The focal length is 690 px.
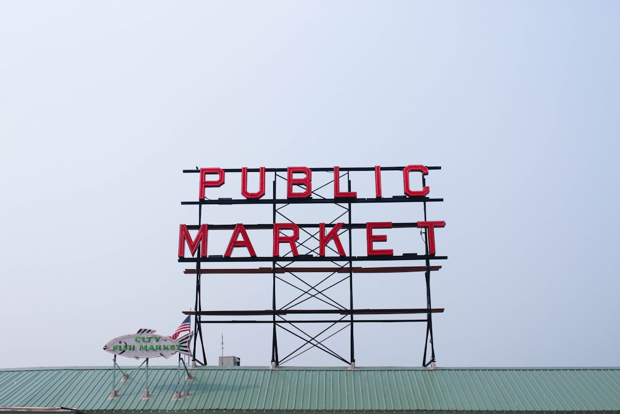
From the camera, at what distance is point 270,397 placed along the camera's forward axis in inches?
1294

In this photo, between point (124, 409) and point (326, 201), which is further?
point (326, 201)

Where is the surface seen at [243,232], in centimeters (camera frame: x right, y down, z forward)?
(-375, 140, 3888)

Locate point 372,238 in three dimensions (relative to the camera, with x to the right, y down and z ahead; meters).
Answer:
(3.50, 1.78, 38.66)

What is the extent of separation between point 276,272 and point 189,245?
16.7 feet

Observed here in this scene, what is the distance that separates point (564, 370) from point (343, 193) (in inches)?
589

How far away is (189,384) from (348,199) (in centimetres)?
1340

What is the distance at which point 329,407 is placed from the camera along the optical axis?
3198 centimetres

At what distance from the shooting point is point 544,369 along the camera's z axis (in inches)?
1394

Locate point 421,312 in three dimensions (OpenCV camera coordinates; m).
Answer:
(6.02, 5.68, 37.41)

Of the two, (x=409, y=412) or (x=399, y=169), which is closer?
(x=409, y=412)

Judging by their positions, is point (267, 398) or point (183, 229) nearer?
point (267, 398)

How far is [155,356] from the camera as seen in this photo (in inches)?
1348

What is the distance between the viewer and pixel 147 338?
1353 inches

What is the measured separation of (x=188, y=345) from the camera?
3512 cm

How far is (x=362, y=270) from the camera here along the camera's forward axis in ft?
126

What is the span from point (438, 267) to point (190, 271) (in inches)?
542

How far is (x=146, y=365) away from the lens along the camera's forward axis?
112ft

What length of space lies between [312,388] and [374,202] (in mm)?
11501

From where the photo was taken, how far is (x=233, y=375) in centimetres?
3516

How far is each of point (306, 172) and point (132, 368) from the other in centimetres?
1438
